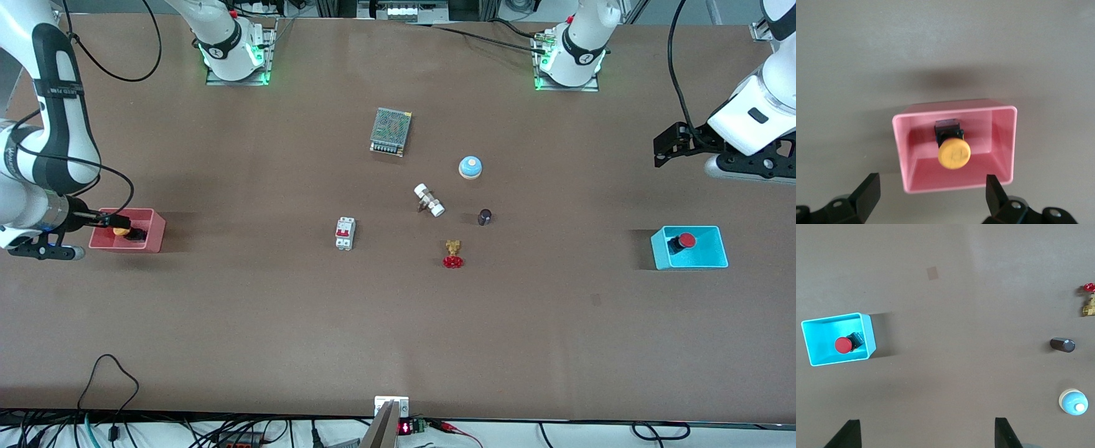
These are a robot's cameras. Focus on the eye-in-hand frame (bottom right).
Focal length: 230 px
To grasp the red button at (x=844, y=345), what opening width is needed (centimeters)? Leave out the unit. 4.0
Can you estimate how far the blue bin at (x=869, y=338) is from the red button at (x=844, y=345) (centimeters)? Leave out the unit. 5.7
